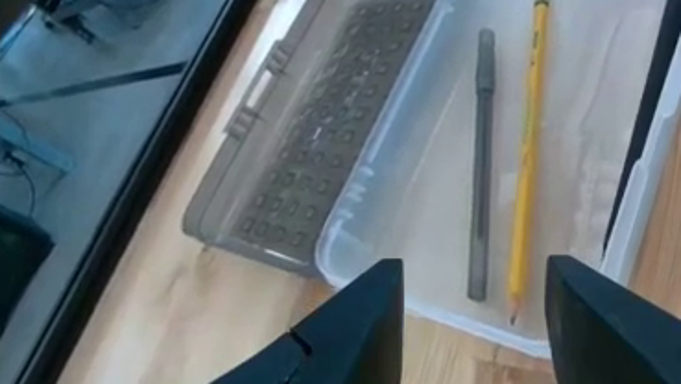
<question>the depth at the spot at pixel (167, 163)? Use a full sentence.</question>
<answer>From the lens, the spot at pixel (167, 163) is about 19.6 inches away.</answer>
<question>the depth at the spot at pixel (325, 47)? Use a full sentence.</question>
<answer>From the lens, the spot at pixel (325, 47) is about 16.5 inches away.</answer>
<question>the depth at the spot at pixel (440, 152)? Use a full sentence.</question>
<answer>From the lens, the spot at pixel (440, 152) is about 11.8 inches away.</answer>
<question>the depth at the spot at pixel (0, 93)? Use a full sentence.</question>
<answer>From the lens, the spot at pixel (0, 93) is about 173.9 inches away.</answer>
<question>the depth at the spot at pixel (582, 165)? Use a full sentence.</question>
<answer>From the lens, the spot at pixel (582, 165) is about 9.7 inches away.</answer>
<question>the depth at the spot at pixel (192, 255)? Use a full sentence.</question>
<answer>From the lens, the spot at pixel (192, 255) is about 16.3 inches away.</answer>
